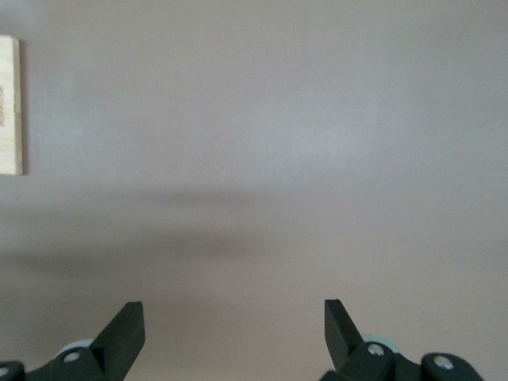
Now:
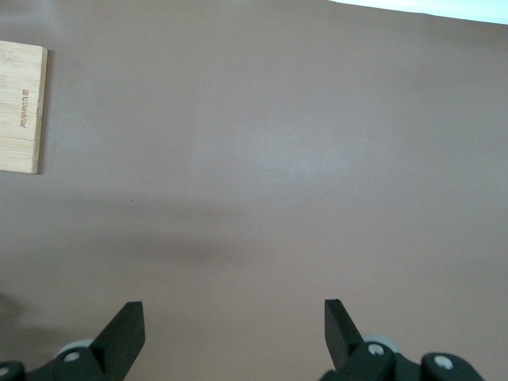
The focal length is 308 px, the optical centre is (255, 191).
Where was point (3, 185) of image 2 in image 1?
out of view
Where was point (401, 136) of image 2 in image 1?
[417, 104]
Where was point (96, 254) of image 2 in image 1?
[91, 255]
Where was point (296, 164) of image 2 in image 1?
[297, 145]
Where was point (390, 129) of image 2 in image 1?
[404, 97]
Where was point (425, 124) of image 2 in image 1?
[446, 87]
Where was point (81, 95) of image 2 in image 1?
[59, 87]
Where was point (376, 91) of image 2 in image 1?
[386, 54]
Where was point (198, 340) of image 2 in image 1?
[203, 340]
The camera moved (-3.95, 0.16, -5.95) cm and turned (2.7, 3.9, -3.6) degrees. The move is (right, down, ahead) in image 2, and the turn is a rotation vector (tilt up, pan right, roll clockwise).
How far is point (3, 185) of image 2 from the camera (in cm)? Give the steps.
Same point in image 1: out of view, so can't triangulate
Depth by eye: about 58.6 cm
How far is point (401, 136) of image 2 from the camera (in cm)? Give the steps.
Same point in image 1: (417, 104)
Lens distortion: small
With the camera's turn undone = (417, 104) rotated by (-2.7, -3.9, 3.6) degrees = (394, 131)
Shift in x = 394 - 401 = -7 px, too small to triangulate
Depth by eye: about 61.2 cm
